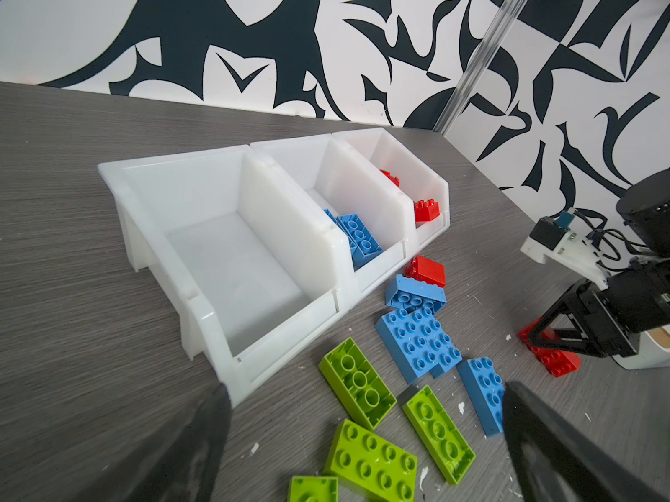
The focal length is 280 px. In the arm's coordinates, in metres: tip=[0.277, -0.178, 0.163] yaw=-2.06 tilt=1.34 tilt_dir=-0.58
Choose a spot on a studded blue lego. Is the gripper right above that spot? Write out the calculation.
Studded blue lego: at (421, 347)
Where the gripper would land: (276, 493)
Offset right in the picture ≈ 0.118 m
Offset up in the picture ≈ 0.109 m
Picture right, in the arm's axes = (cos(yaw), sin(yaw)) = (cos(-2.06), sin(-2.06)) = (-0.470, -0.883)
Picture up, in the arm's axes = (-sin(yaw), cos(yaw)) = (0.883, -0.470)
Move = offset right × picture right + offset up × picture up = 0.118 × (-0.470, -0.883) + 0.109 × (0.883, -0.470) = (0.041, -0.155) m
New position = tip + move = (0.277, -0.178) + (0.041, -0.155) = (0.318, -0.333) m
Distance to move = √(0.041² + (-0.155)²) = 0.160 m
Lined up (within 0.02 m)? 0.160 ≥ 0.02, so no
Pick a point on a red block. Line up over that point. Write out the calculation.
Red block: at (423, 269)
Where the gripper would land: (276, 493)
Offset right in the picture ≈ 0.132 m
Offset up in the picture ≈ 0.203 m
Picture right, in the arm's axes = (cos(yaw), sin(yaw)) = (cos(-2.06), sin(-2.06)) = (-0.470, -0.883)
Picture up, in the arm's axes = (-sin(yaw), cos(yaw)) = (0.883, -0.470)
Move = offset right × picture right + offset up × picture up = 0.132 × (-0.470, -0.883) + 0.203 × (0.883, -0.470) = (0.117, -0.212) m
New position = tip + move = (0.277, -0.178) + (0.117, -0.212) = (0.394, -0.390) m
Distance to move = √(0.117² + (-0.212)²) = 0.242 m
Lined up to begin with (within 0.02 m)? 0.242 ≥ 0.02, so no
